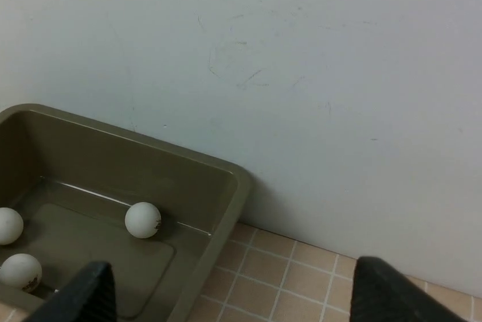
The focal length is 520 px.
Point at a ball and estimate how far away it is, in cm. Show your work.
Location: (141, 214)
Opposite edges: (142, 202), (142, 238)
Span in the image = 238 - 202 = 36 px
True span ≈ 4.0 cm
Distance = focal length × true span / span in the image = 520 × 4.0 / 36 = 57.8 cm
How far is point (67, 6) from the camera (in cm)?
50.6
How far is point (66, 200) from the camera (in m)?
0.624
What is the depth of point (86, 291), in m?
0.099
